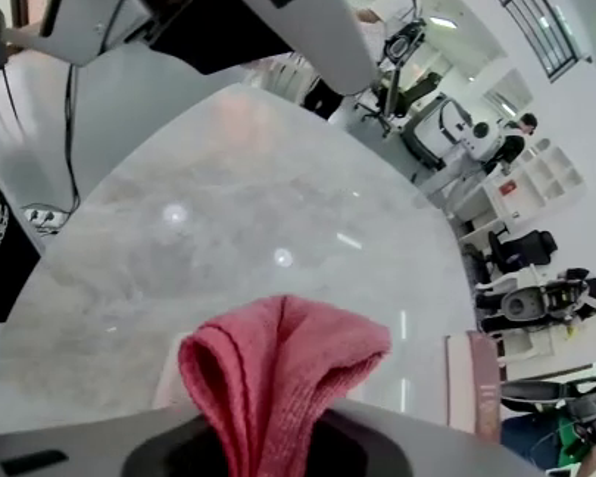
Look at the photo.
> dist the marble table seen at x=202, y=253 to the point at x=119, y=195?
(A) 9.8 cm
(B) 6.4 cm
A
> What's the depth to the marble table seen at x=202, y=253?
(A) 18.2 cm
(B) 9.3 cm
A
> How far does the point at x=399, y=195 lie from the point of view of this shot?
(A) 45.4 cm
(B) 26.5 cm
A
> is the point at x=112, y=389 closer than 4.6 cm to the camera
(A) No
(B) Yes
A
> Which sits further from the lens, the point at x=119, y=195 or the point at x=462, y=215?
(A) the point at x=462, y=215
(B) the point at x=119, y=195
A
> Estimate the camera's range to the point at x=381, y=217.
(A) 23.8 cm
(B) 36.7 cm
B
